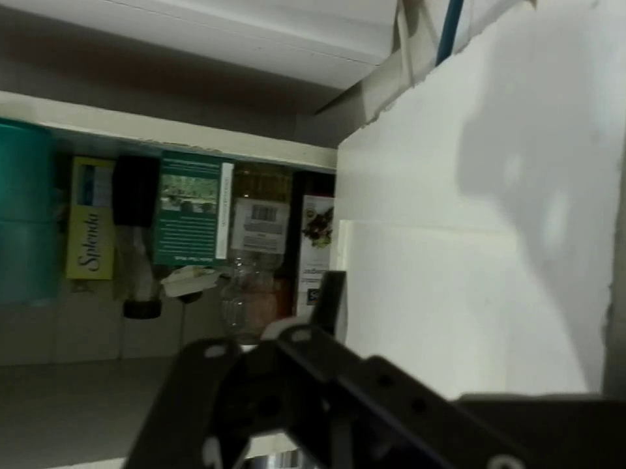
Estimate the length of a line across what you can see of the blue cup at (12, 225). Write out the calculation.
Actual size: about 14.2 cm
Endpoints: (12, 120), (12, 303)
Size in pixels = 303 - 120 = 183 px
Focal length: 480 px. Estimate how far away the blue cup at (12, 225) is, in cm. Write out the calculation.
Depth = focal length * actual size / size in pixels = 480 * 14.2 / 183 = 37.2 cm
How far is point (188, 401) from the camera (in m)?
0.091
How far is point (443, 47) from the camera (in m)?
0.286
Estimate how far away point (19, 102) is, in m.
0.376
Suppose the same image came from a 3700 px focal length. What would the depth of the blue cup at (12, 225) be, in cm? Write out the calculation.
Depth = focal length * actual size / size in pixels = 3700 * 14.2 / 183 = 287.1 cm
